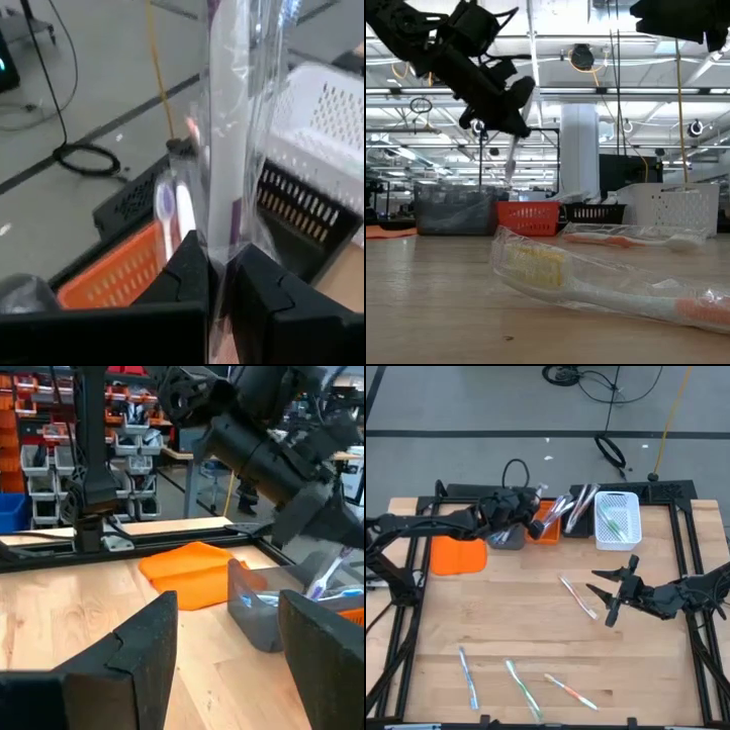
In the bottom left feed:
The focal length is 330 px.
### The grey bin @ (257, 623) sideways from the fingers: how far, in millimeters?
74 mm to the right.

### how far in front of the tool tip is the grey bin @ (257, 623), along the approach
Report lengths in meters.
Approx. 0.292 m.

